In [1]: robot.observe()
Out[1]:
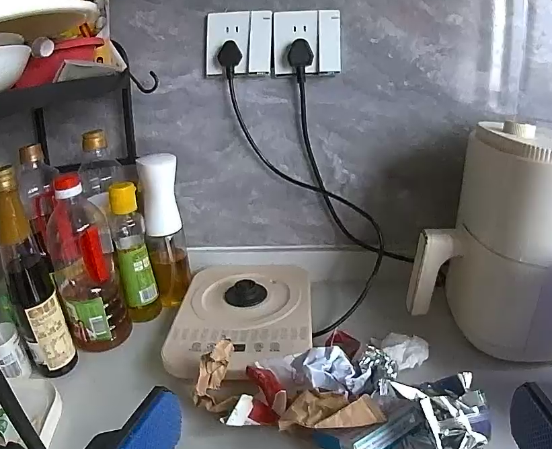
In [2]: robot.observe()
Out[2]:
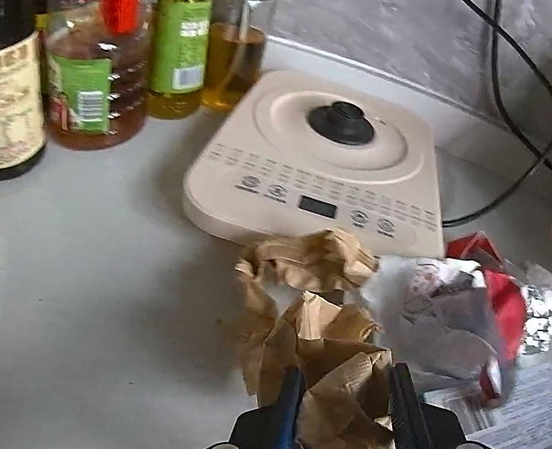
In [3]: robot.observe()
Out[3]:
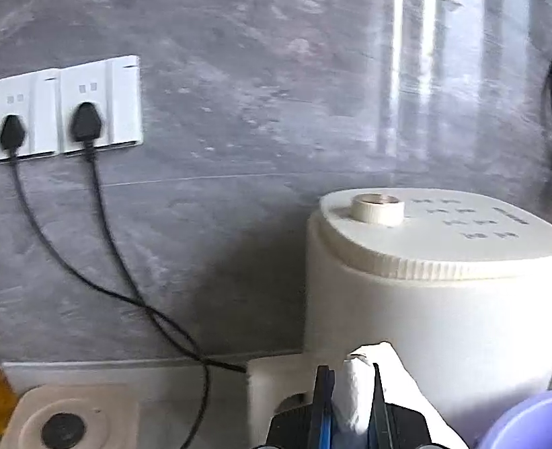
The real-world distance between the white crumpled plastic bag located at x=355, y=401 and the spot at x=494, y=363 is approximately 18.6 cm.
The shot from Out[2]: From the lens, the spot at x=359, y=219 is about 25.5 cm away.
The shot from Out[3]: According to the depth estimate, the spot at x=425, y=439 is 7.9 cm from the camera.
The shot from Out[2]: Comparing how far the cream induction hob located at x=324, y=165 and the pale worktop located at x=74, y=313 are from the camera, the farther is the cream induction hob.
